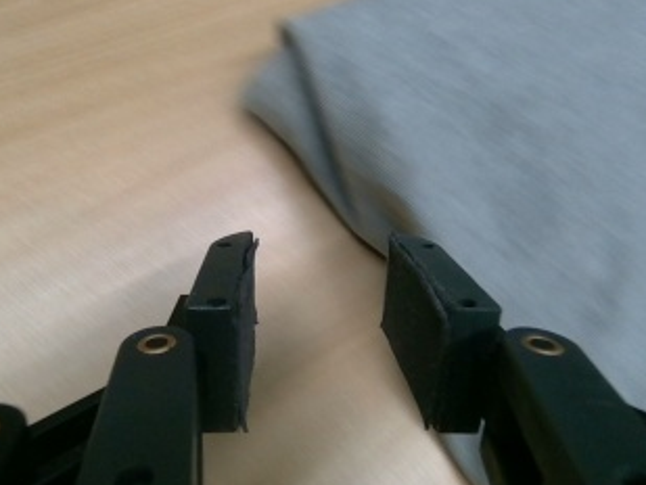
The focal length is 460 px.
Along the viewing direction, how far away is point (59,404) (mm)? 103 mm
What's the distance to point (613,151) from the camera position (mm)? 192 mm
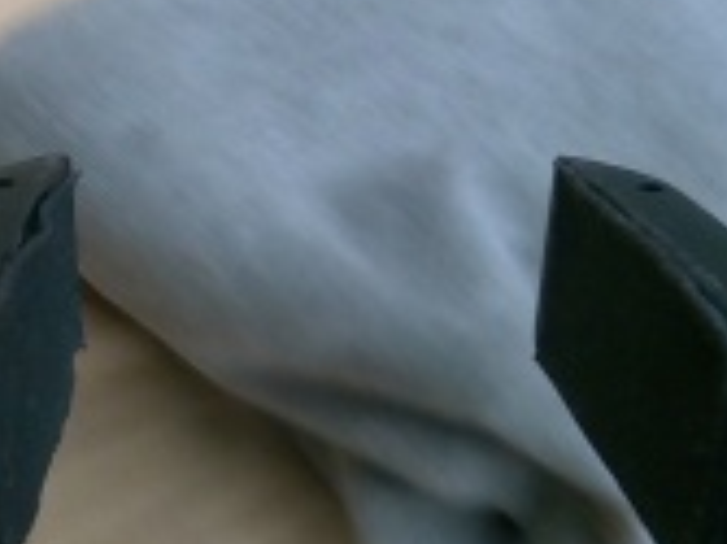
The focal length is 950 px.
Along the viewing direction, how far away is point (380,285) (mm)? 159 mm
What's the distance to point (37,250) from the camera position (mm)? 82 mm
